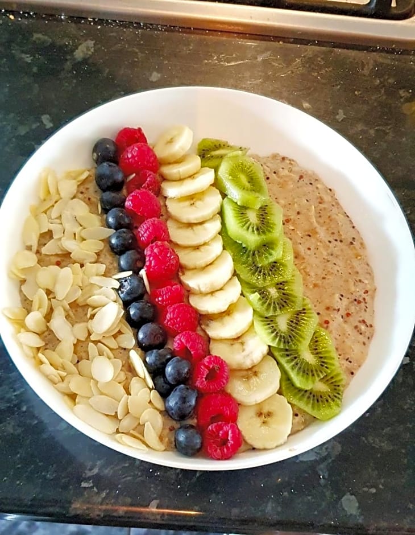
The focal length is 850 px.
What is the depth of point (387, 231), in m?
0.481
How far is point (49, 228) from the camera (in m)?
0.452
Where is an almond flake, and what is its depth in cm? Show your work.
Pixel: (95, 419)
Opposite edges: (73, 407), (116, 429)
Apparent size = sqrt((116 - 73)**2 + (429 - 407)**2) = 48 px
Physical size ~ 2.3 cm
Depth = focal length * physical size / apparent size = 850 * 2.3 / 48 = 40.7 cm
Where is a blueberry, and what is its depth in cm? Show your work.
Pixel: (181, 402)
Opposite edges: (173, 419), (190, 386)
Apparent size = sqrt((190 - 173)**2 + (419 - 386)**2) = 37 px
Physical size ~ 1.8 cm
Depth = focal length * physical size / apparent size = 850 * 1.8 / 37 = 41.4 cm
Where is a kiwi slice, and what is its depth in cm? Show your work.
Pixel: (308, 359)
Opposite edges: (285, 371), (333, 347)
Apparent size = sqrt((333 - 285)**2 + (371 - 347)**2) = 54 px
Physical size ~ 2.8 cm
Depth = focal length * physical size / apparent size = 850 * 2.8 / 54 = 44.1 cm
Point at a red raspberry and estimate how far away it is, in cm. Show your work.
Pixel: (216, 409)
Opposite edges: (196, 413), (237, 404)
Apparent size = sqrt((237 - 196)**2 + (413 - 404)**2) = 42 px
Physical size ~ 2.0 cm
Depth = focal length * physical size / apparent size = 850 * 2.0 / 42 = 40.5 cm
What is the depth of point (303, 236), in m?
0.485
